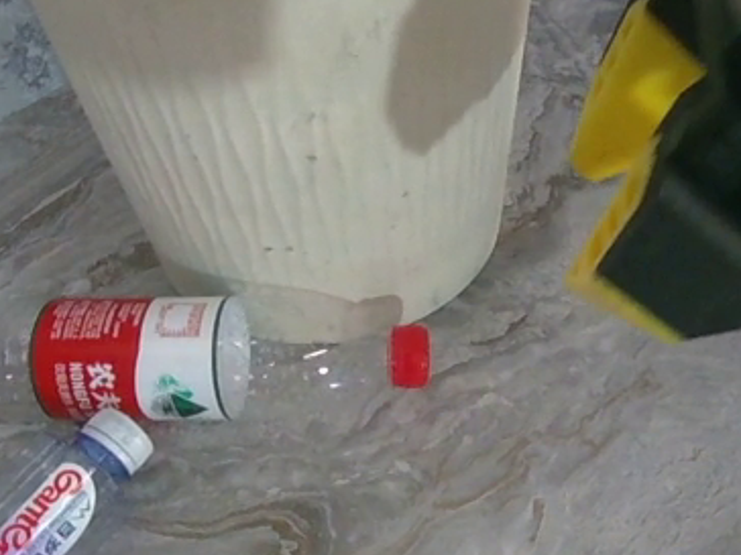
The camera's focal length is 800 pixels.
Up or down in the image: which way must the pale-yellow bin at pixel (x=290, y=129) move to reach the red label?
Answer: down
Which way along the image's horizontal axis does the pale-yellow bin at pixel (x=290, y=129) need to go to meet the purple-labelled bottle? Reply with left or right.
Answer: left
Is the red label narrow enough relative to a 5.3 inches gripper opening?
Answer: yes
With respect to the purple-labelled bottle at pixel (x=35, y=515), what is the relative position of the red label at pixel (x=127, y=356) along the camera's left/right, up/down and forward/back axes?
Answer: right: 1 inch; up: 3 inches; forward: 2 inches
